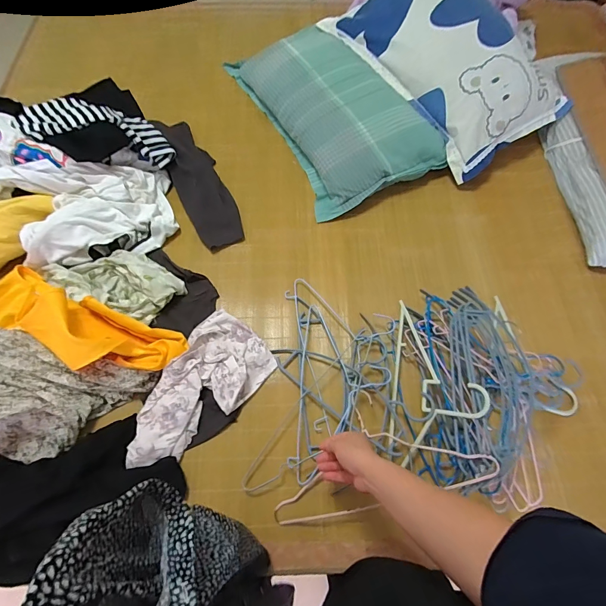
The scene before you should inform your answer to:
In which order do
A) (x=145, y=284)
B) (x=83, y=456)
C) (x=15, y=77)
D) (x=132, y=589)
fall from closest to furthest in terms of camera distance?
(x=132, y=589) < (x=83, y=456) < (x=145, y=284) < (x=15, y=77)

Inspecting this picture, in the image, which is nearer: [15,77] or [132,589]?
[132,589]

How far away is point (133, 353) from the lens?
2.398 feet

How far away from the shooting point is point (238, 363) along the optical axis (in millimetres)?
755

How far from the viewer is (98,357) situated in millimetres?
687

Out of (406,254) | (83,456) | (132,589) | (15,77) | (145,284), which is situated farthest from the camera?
(15,77)

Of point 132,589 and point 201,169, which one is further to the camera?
point 201,169

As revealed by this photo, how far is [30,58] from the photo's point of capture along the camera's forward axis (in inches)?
44.82

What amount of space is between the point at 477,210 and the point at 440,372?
50.7cm

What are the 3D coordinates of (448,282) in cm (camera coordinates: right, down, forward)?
(35.9, -5.1, 88.1)

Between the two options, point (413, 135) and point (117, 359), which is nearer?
point (117, 359)

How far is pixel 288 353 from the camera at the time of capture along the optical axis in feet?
2.605

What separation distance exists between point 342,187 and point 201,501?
0.783 meters

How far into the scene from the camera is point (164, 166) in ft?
3.091

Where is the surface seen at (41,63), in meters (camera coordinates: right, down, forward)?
(-0.817, -0.748, 1.118)

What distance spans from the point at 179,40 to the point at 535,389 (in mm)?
1475

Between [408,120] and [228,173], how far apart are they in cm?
50.1

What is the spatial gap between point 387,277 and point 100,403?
2.289ft

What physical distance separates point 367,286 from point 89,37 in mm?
1260

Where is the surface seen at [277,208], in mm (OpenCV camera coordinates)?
(-70, -256, 970)

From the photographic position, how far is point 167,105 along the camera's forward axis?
1.115 metres

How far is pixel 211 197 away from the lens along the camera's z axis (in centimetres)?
91.1

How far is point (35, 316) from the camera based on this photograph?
2.223 feet
